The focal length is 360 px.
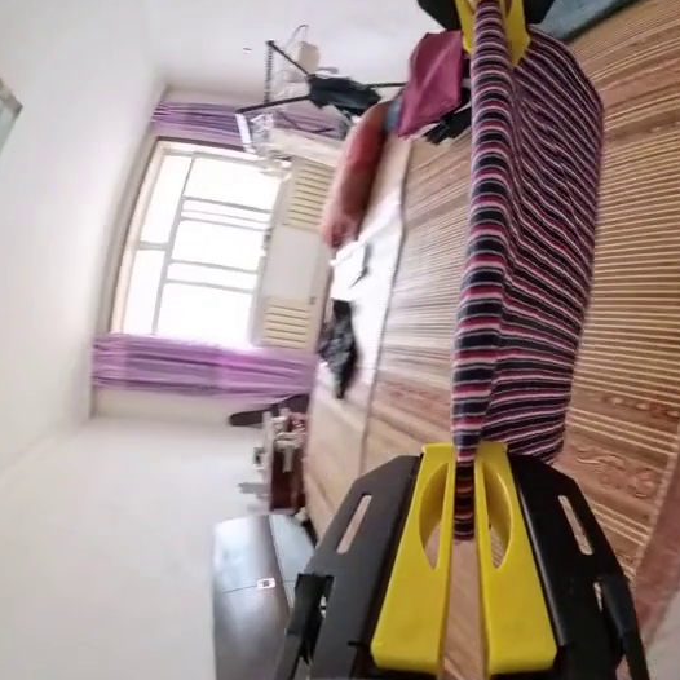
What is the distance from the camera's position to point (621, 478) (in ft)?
0.944

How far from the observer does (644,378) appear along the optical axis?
28.9cm

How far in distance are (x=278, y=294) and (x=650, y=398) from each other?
519.5cm

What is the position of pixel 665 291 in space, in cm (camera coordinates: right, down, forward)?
(32.4, -7.6, 28.3)

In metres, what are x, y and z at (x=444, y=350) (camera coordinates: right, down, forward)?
(0.211, 0.018, 0.737)

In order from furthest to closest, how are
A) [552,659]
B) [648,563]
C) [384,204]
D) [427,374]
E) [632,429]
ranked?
[384,204]
[427,374]
[632,429]
[648,563]
[552,659]

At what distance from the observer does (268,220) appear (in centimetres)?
525.9

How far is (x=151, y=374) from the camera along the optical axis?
477.9 cm

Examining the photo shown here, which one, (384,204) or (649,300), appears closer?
(649,300)

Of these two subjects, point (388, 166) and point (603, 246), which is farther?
point (388, 166)

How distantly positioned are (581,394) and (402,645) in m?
0.427

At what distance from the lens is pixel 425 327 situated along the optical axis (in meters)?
0.846

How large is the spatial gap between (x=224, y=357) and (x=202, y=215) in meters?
1.975

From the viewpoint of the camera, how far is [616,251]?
35.5 centimetres

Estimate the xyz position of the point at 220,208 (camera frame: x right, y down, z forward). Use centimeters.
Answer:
(-171.2, -184.7, 510.7)

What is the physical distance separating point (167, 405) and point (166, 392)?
177mm

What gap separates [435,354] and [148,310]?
16.758 ft

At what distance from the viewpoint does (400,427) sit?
86.6 centimetres

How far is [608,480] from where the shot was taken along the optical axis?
0.304 metres

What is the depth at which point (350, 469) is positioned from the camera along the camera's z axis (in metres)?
1.155

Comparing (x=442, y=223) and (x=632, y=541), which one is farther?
(x=442, y=223)

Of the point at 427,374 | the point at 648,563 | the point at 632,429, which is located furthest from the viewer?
the point at 427,374

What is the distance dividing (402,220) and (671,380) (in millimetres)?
974
